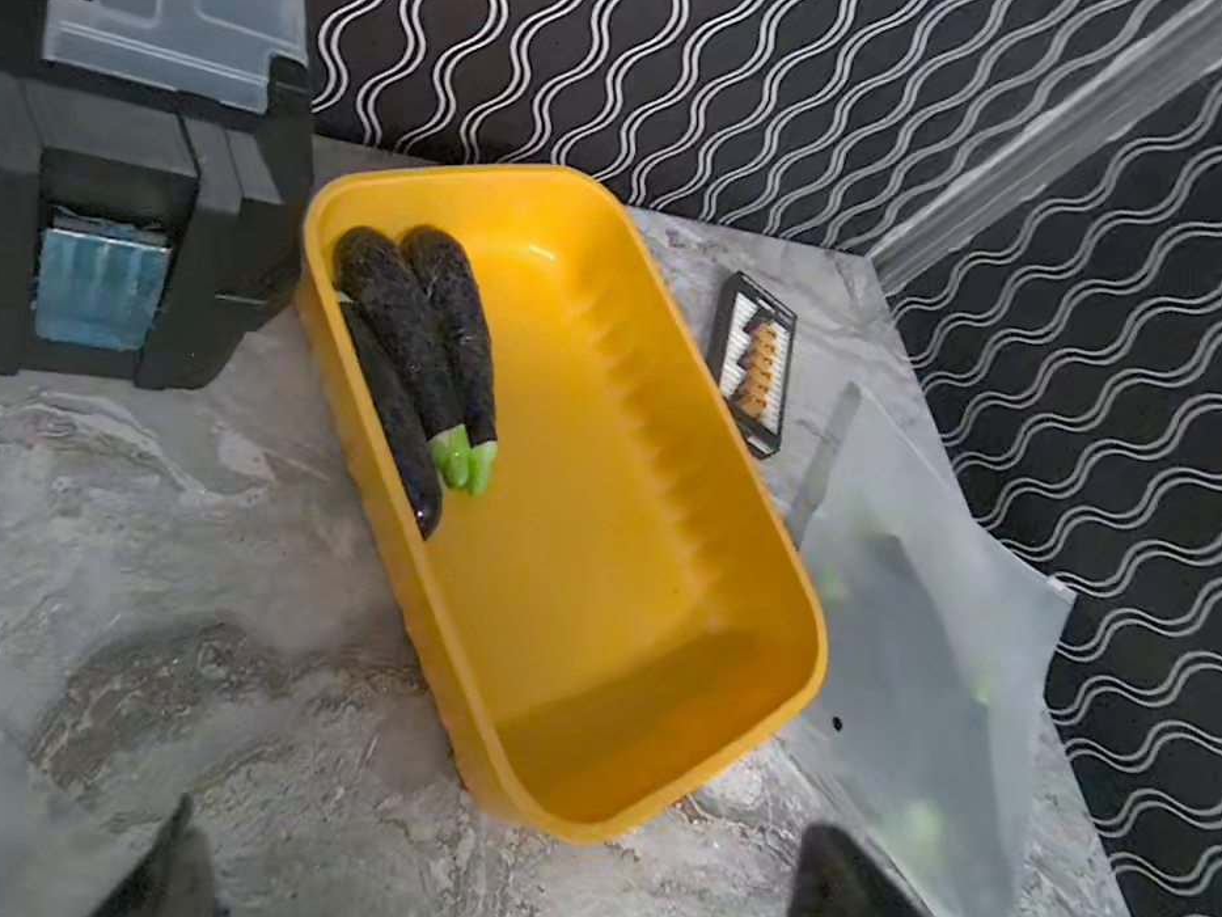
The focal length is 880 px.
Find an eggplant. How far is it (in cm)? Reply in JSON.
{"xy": [438, 258], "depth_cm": 54.9}
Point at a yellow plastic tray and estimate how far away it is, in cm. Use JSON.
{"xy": [603, 592], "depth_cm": 54.5}
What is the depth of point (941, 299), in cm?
89.2
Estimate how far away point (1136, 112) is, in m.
0.739
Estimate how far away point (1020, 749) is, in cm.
65.2
